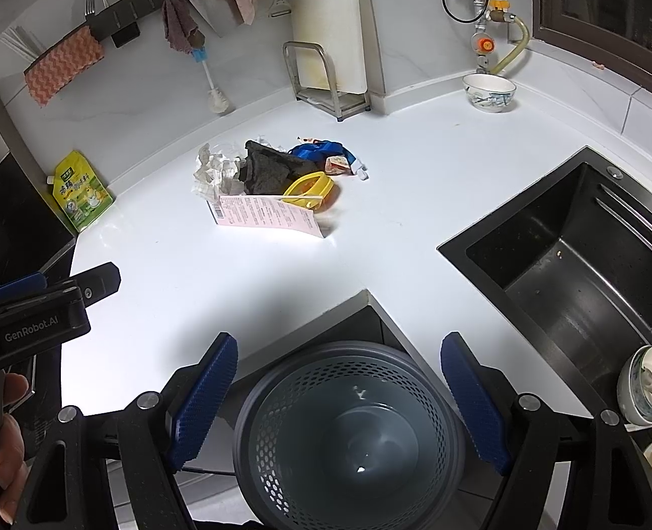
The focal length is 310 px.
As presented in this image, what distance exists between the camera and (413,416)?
434mm

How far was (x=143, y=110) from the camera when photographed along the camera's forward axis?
559 millimetres

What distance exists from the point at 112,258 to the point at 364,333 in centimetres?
47.0

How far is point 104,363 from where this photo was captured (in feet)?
1.12

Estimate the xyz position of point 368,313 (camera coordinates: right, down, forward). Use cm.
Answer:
(5.1, 5.9, 36.8)

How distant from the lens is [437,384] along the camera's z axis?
265 millimetres

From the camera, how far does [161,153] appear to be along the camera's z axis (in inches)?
25.32

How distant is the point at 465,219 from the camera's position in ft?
1.19

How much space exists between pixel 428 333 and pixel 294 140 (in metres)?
0.46

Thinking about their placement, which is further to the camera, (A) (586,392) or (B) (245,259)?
(B) (245,259)

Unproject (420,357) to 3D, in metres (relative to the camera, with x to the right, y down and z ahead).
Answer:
(0.090, 0.089, 0.278)

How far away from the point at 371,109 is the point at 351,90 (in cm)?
11.4

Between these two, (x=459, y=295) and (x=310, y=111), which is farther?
(x=310, y=111)

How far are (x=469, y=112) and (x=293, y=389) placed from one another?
1.982 ft

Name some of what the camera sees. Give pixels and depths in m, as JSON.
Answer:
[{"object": "grey plastic bin", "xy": [350, 444], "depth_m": 0.492}]

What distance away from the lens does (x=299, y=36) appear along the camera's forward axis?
0.55m

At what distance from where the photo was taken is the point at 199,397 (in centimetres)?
8.1

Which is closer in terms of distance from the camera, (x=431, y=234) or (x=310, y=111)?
(x=431, y=234)
